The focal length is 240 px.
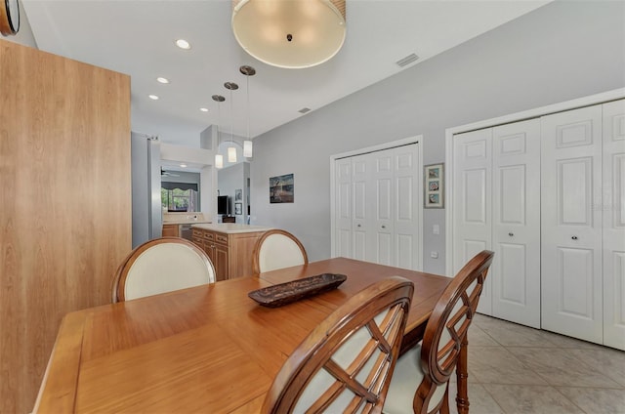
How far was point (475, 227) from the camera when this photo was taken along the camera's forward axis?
2.64 meters

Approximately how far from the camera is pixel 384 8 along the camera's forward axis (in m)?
2.15

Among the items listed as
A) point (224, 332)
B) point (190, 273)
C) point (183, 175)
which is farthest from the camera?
point (183, 175)

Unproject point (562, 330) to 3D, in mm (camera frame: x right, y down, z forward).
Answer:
(2276, 1123, 2170)

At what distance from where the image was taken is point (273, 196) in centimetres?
555

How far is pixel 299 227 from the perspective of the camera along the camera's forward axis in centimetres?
489

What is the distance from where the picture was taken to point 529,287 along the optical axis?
2.33 metres

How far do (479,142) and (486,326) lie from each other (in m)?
1.92

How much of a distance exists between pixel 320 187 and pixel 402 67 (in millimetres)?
2240

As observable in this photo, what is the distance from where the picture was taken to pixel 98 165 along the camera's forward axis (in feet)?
6.03

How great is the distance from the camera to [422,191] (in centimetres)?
300

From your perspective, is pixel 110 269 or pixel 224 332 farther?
pixel 110 269

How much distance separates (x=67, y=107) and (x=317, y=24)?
6.04 feet

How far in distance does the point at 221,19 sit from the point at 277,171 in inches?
129

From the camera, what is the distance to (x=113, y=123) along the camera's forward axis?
1.91m

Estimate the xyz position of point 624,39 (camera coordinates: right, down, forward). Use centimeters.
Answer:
(242, -130, 185)

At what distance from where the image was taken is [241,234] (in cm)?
311

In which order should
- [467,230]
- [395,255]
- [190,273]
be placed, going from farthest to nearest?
[395,255] → [467,230] → [190,273]

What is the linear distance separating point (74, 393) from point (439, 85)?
11.8ft

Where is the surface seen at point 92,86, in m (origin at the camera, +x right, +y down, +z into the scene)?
(-1.67, -0.91, 1.81)

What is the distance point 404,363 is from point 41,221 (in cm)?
236

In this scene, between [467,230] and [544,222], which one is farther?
[467,230]
